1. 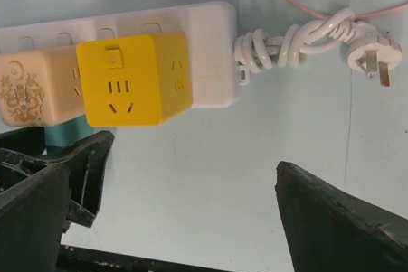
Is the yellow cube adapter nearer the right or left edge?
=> Left.
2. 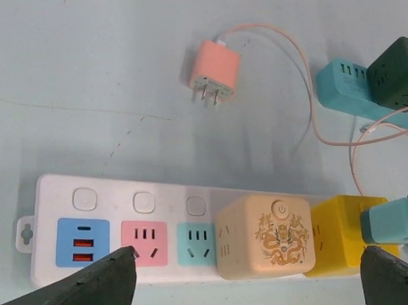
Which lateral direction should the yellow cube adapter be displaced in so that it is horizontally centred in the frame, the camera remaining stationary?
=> Left.
